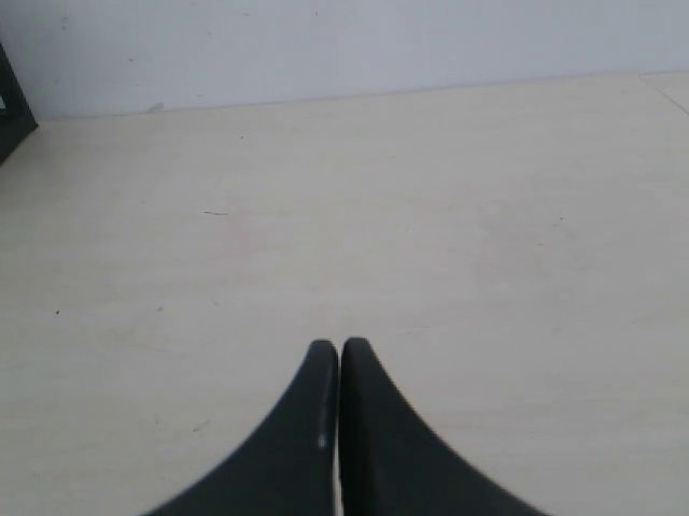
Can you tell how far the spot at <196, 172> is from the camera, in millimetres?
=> around 531 millimetres
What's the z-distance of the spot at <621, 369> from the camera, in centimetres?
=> around 30.1 centimetres
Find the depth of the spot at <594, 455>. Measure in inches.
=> around 10.3 inches
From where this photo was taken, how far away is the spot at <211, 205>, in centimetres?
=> around 47.8 centimetres
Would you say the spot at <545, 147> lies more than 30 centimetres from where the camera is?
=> yes
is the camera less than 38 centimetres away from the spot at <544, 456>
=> yes
